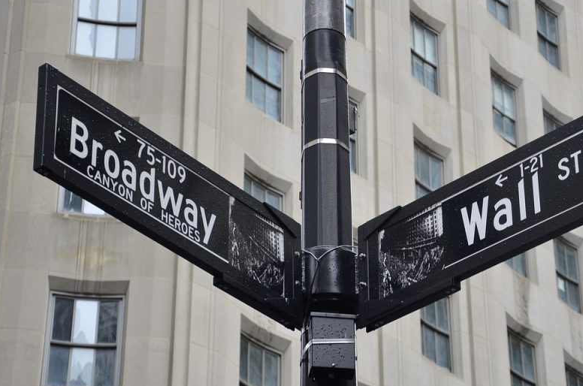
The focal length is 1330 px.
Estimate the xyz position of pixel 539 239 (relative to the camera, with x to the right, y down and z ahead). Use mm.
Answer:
(1267, 240, 6813)

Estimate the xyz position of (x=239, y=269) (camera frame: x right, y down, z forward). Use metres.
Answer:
(-0.28, 0.42, 7.18)

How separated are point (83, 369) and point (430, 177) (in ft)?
33.7

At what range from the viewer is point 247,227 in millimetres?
7382

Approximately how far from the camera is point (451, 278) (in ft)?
23.0

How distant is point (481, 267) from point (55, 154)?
227cm

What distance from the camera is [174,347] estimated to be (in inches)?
805

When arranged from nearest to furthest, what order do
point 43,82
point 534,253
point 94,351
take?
1. point 43,82
2. point 94,351
3. point 534,253

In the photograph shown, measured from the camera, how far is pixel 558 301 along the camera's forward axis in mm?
29616

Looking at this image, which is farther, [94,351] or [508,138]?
[508,138]

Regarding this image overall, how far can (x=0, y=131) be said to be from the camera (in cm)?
2193

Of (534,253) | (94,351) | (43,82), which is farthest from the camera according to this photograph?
(534,253)

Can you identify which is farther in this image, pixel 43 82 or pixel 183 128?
pixel 183 128

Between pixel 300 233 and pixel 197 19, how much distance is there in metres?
16.5

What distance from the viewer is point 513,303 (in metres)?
28.1

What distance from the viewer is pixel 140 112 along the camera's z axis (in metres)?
22.4

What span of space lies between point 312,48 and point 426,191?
20.0 meters

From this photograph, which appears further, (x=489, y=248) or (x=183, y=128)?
(x=183, y=128)

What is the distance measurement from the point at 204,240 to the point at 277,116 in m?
17.7

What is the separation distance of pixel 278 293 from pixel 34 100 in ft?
50.6

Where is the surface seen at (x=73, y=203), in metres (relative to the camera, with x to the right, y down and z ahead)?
(-3.53, 0.18, 21.59)

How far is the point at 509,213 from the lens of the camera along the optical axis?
7.01 metres

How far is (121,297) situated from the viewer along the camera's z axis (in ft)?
69.0
